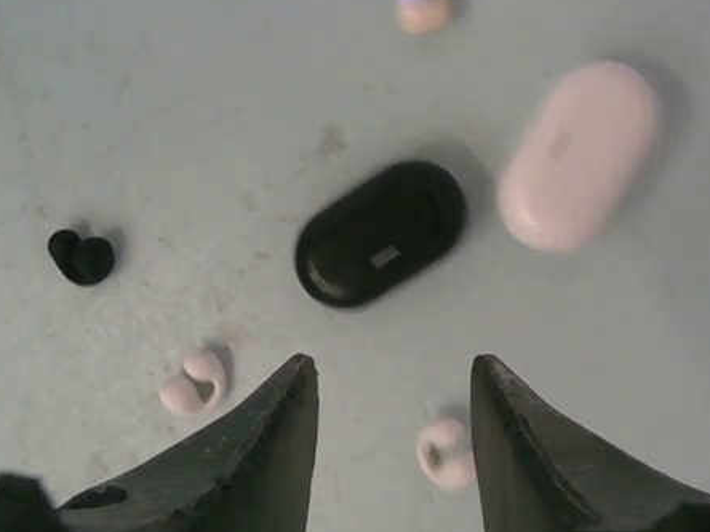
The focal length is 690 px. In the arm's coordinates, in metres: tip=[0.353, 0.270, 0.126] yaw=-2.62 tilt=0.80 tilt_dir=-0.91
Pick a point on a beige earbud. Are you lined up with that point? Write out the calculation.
Beige earbud: at (178, 393)
Spot straight below the gripper: (438, 306)
Error right in the picture ≈ -0.103 m
Error up in the picture ≈ -0.034 m
Picture right, in the arm's axes = (cos(yaw), sin(yaw)) = (cos(-2.62), sin(-2.62)) = (-0.867, -0.498)
Picture up, in the arm's axes = (-sin(yaw), cos(yaw)) = (0.498, -0.867)
Move = error right × picture right + error up × picture up = -0.103 × (-0.867, -0.498) + (-0.034) × (0.498, -0.867) = (0.072, 0.081) m
New position = tip + move = (0.353, 0.270) + (0.072, 0.081) = (0.425, 0.351) m
Distance to move = √(0.072² + 0.081²) = 0.108 m
Lined up (within 0.02 m)? 0.108 ≥ 0.02, so no
